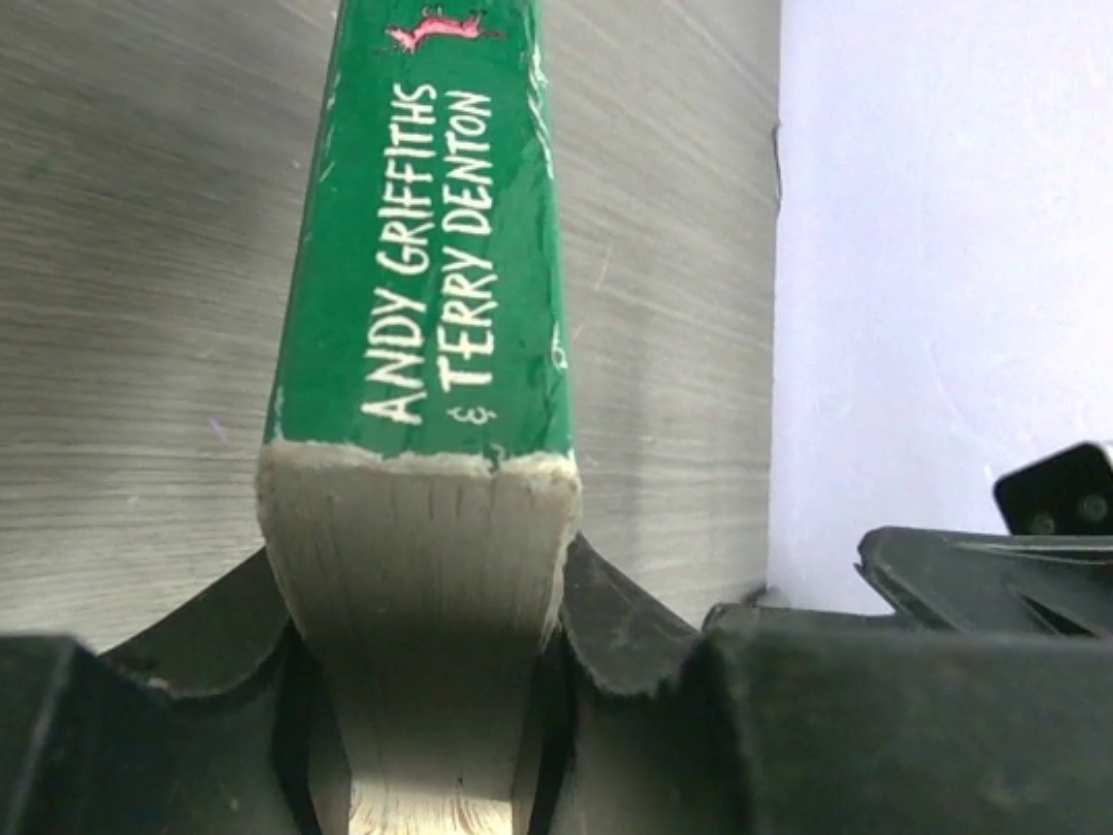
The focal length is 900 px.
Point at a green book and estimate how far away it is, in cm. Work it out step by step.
Position in the image: (416, 478)
Edges: (277, 375), (566, 375)
Apparent span = 566 - 277 = 289 px
True span ~ 2.4 cm
Distance = focal length * true span / apparent span = 900 * 2.4 / 289 = 7.5 cm
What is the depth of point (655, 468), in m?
0.482
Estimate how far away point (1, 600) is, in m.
0.216
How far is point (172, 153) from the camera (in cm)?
25.4
